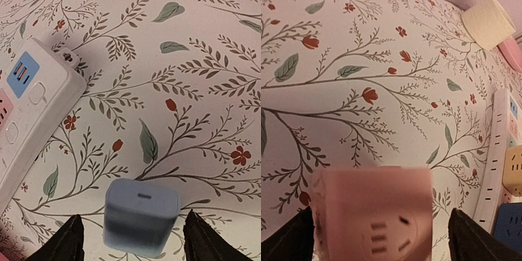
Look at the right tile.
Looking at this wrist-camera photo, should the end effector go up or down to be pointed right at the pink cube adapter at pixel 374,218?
Shift up.

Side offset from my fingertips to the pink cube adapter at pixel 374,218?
Approximately 0.3 cm to the left.

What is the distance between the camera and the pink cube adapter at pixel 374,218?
I'd estimate 7.6 cm.

